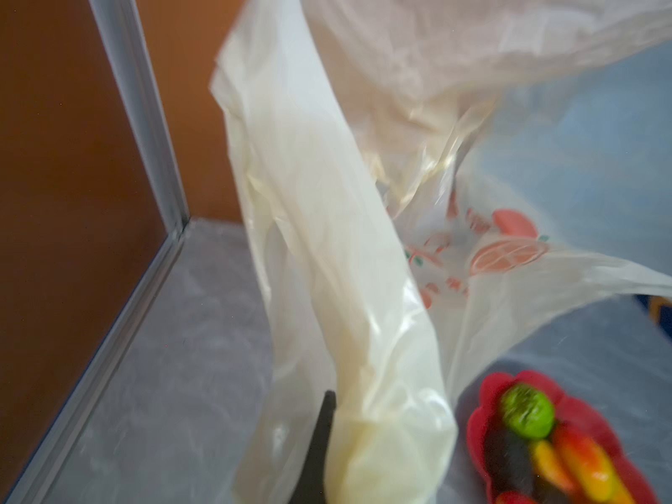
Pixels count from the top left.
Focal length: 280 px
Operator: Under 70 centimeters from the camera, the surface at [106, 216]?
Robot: yes
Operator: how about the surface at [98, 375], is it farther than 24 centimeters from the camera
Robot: yes
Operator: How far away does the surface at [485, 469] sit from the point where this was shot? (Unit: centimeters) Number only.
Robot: 39.1
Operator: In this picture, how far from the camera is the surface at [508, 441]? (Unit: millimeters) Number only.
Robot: 395
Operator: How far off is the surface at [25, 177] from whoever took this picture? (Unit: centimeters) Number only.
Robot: 32.9
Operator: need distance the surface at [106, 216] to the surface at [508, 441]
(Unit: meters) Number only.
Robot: 0.689
